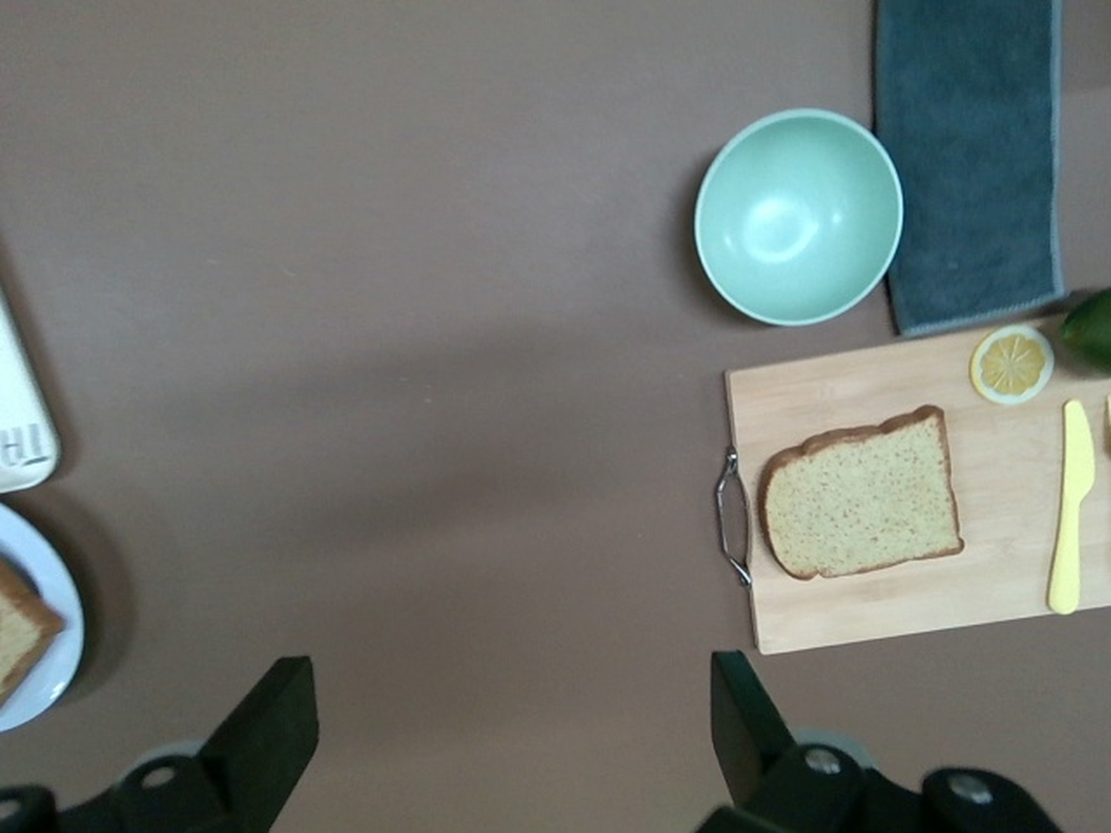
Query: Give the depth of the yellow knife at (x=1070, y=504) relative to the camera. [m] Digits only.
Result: 0.514
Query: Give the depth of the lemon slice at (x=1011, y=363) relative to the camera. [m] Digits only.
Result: 0.489
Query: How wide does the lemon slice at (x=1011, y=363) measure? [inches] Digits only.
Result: 2.4
